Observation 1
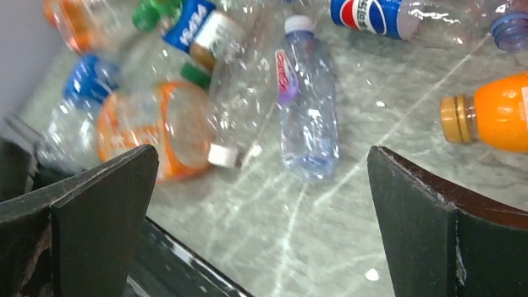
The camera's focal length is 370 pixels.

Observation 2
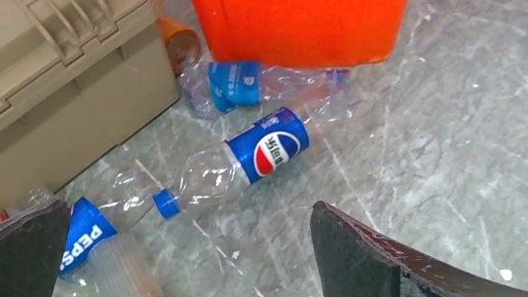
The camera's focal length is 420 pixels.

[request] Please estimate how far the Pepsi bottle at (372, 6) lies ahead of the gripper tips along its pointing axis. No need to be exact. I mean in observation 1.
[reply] About 0.22 meters.
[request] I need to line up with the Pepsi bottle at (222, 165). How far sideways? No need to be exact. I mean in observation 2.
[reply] Right: 0.02 meters.
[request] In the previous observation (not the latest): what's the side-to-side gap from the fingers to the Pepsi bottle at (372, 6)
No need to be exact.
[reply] Right: 0.10 meters.
